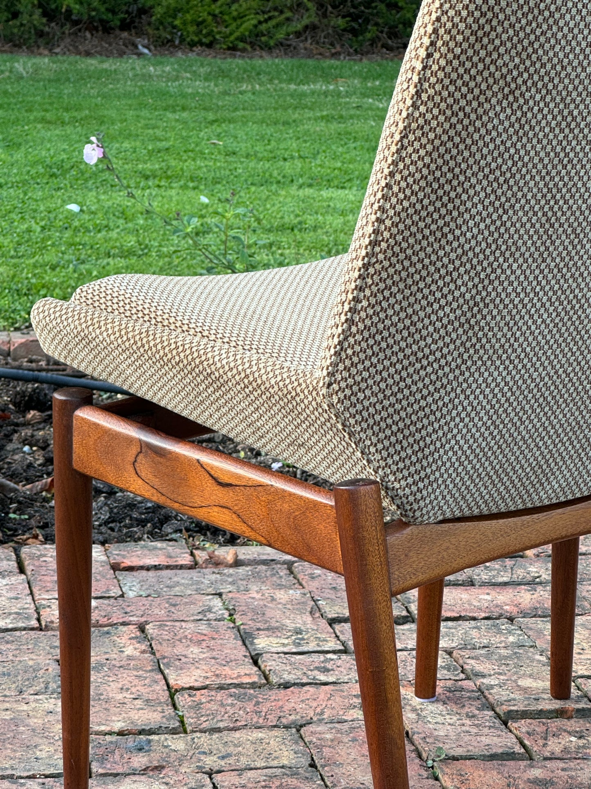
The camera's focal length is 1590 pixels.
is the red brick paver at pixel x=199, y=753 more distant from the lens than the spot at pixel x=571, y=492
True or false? True
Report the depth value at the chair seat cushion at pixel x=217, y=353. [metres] About 1.505 m from the camera.
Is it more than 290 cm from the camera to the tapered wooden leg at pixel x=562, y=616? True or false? False
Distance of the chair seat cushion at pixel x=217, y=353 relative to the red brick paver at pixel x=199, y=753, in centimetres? ~58.3 cm
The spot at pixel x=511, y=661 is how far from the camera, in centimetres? I'd estimate 211.1 cm.
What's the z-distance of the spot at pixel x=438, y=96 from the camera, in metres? 1.297 m, roughly.
